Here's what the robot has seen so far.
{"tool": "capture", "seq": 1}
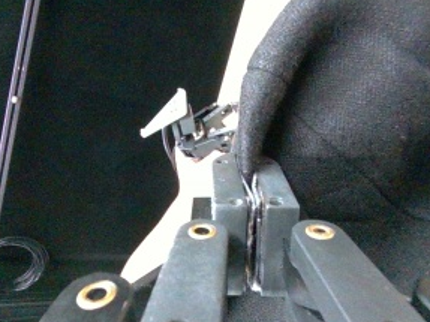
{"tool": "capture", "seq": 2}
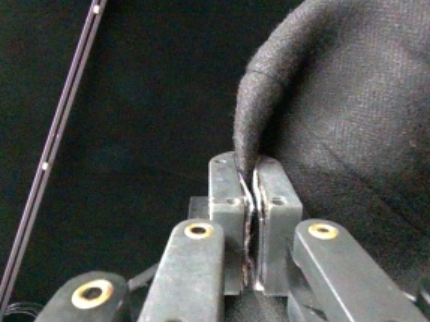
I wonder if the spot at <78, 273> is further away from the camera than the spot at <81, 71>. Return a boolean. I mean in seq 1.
True
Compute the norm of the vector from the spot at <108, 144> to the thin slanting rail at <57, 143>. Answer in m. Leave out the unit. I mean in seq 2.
0.17
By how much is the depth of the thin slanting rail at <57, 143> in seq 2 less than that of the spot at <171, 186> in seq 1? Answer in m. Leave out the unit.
0.39
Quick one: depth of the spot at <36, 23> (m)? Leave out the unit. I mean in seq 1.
1.08
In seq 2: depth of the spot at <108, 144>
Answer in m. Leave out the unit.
1.17
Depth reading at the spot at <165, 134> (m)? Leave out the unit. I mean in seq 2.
1.22
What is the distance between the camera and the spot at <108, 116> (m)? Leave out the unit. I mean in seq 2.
1.15
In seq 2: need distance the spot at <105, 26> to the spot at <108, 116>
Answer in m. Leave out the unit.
0.30
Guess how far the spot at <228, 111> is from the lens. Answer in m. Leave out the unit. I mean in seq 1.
0.52
